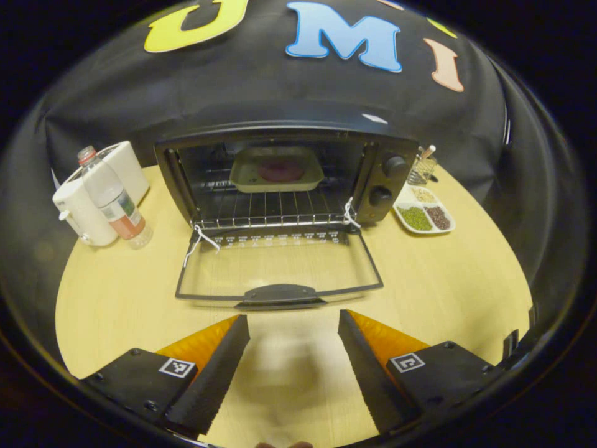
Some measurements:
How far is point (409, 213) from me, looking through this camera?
Around 36.8 cm

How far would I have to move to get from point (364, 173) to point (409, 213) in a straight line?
Around 18.7 cm

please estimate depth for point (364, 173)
Around 25.6 cm

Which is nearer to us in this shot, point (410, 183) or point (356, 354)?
Point (356, 354)

